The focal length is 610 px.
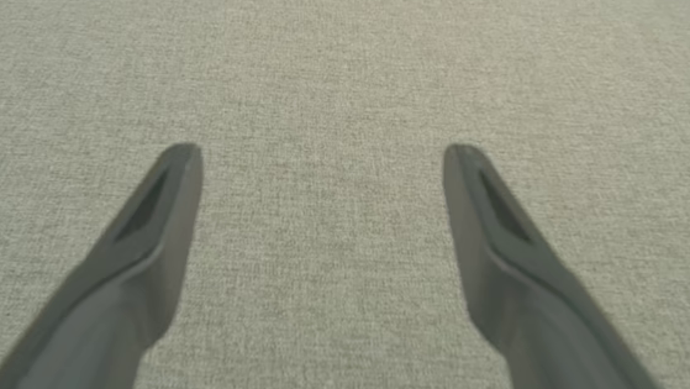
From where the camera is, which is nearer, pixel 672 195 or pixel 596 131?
pixel 672 195

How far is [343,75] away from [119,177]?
4.59 inches

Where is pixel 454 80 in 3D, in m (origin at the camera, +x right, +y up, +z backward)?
(0.054, 0.056, -0.294)

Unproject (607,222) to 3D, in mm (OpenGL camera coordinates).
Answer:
(101, -10, -241)

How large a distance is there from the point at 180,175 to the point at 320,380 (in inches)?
4.37

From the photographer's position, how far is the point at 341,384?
7.39 inches

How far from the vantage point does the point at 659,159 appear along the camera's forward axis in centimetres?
27.0

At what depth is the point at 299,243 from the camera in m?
0.216

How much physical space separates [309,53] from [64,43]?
12.2 centimetres

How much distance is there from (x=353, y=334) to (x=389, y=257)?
0.033 m

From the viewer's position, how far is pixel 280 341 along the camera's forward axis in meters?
0.193

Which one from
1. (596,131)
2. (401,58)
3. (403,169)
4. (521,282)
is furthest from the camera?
(401,58)

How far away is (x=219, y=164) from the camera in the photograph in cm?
23.6

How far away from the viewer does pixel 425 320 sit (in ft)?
0.670

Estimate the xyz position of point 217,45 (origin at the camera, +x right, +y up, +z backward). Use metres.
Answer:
(-0.063, 0.076, -0.293)

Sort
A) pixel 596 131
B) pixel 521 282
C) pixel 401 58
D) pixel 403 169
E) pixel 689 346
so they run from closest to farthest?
1. pixel 521 282
2. pixel 689 346
3. pixel 403 169
4. pixel 596 131
5. pixel 401 58

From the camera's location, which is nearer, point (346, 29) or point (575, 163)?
point (575, 163)

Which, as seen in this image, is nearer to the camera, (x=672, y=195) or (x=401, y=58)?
(x=672, y=195)

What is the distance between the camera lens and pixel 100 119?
246mm

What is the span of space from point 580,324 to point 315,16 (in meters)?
0.279

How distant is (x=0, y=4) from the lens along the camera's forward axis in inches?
12.06

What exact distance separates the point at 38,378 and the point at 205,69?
0.754 feet

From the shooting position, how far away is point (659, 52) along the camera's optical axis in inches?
13.26
